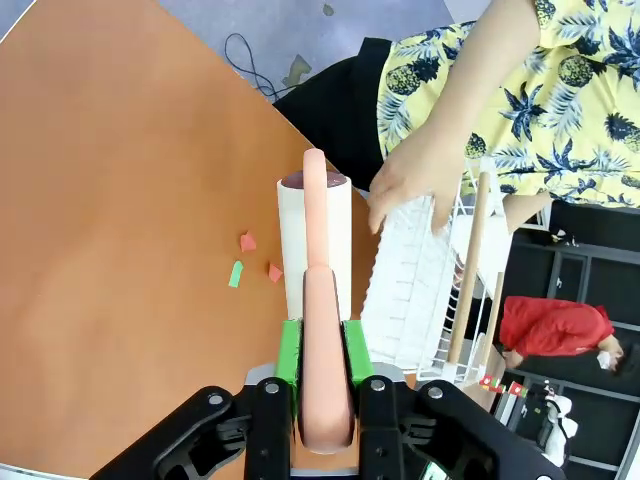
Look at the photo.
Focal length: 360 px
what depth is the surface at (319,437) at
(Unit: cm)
Around 10.1 centimetres.
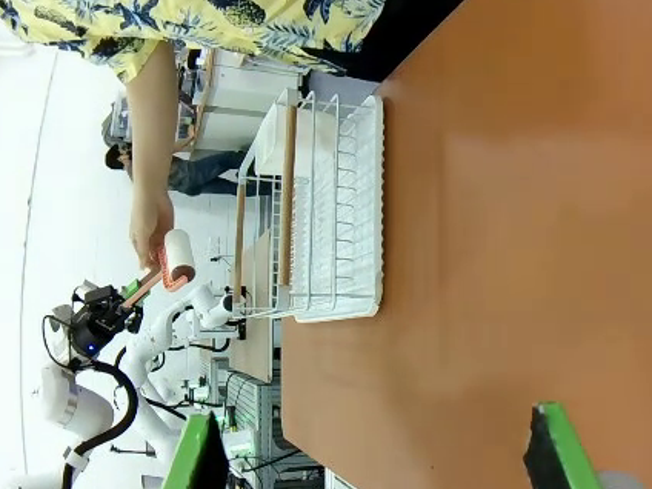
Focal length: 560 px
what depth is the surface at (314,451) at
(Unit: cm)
Around 110.4 centimetres.
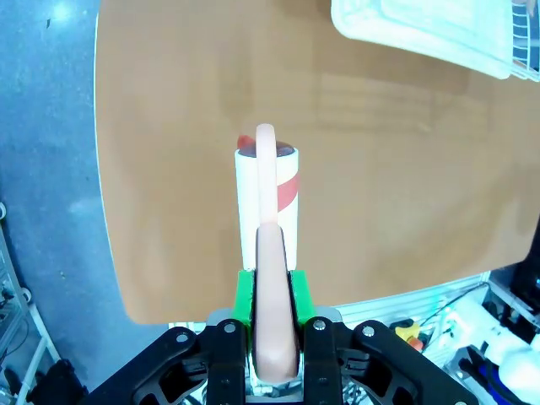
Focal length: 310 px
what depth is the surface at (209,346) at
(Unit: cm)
Around 9.4 centimetres.
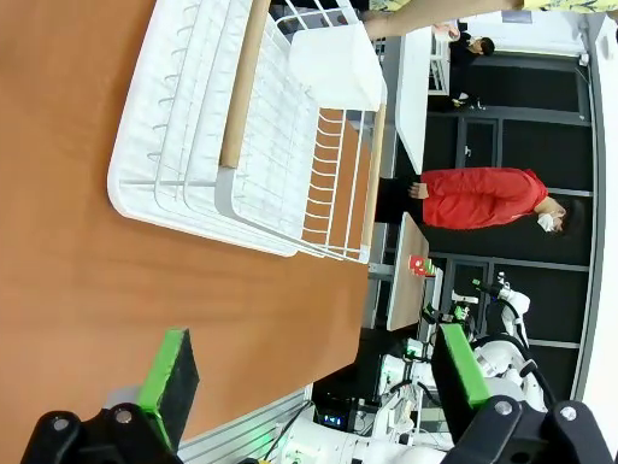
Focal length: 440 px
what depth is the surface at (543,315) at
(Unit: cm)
Around 405.2 centimetres.
